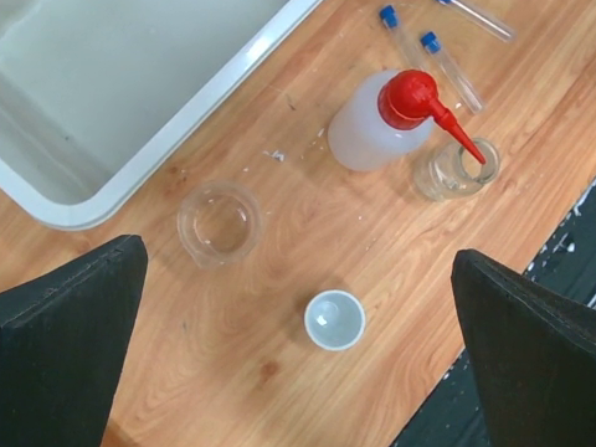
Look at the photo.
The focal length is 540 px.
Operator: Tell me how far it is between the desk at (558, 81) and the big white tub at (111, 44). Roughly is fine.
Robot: 39 cm.
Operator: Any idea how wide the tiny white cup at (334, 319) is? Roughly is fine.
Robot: 5 cm.
